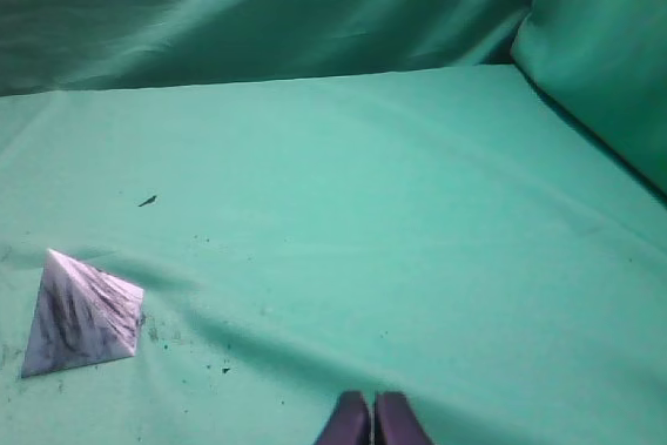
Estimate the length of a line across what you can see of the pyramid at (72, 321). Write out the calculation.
True span ≈ 6.0 cm
Edge pixels: (35, 313), (139, 335)
Span in the image = √((139 - 35)² + (335 - 313)²) = 106 px
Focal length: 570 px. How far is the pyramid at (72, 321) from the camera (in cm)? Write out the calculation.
Depth = focal length · true span / span in the image = 570 · 6.0 / 106 = 32.3 cm
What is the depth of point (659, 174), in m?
0.37
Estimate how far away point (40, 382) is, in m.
0.30
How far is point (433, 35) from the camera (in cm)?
52.1
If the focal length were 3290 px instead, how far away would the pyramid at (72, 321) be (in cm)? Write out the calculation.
Depth = focal length · true span / span in the image = 3290 · 6.0 / 106 = 186.2 cm
